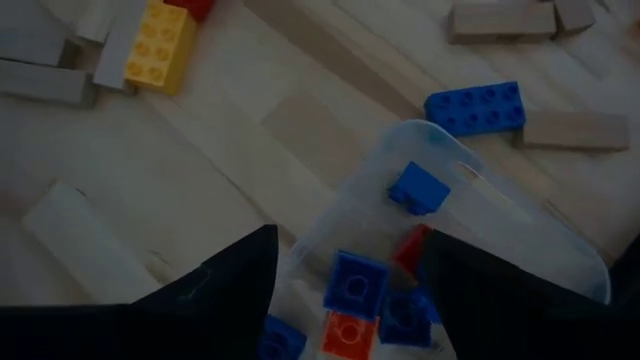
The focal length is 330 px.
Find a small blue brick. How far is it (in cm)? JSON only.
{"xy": [474, 110], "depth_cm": 23.1}
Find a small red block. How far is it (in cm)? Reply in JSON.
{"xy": [350, 333], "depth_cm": 21.2}
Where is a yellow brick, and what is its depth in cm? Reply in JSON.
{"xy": [158, 56], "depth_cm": 23.8}
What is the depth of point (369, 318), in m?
0.19
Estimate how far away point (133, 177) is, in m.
0.25
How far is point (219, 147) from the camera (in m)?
0.25
